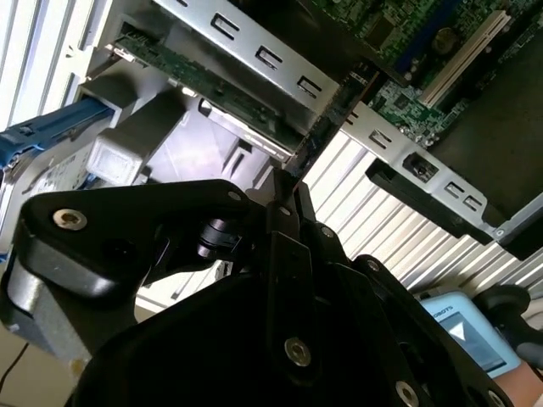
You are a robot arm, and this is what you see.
(1) Estimate the real-world distance between the ram at column 331, row 113 and the surface at column 168, row 65.
A. 7.4 cm
B. 31.6 cm
C. 15.3 cm
Solution: C
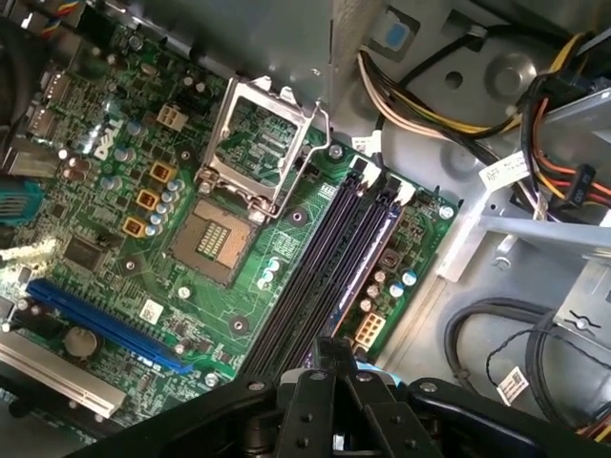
(2) Estimate the real-world distance between the ram at column 363, row 272 and the open processor socket at column 263, row 143.
A. 91.9 cm
B. 43.0 cm
C. 20.1 cm
D. 9.4 cm
Solution: D
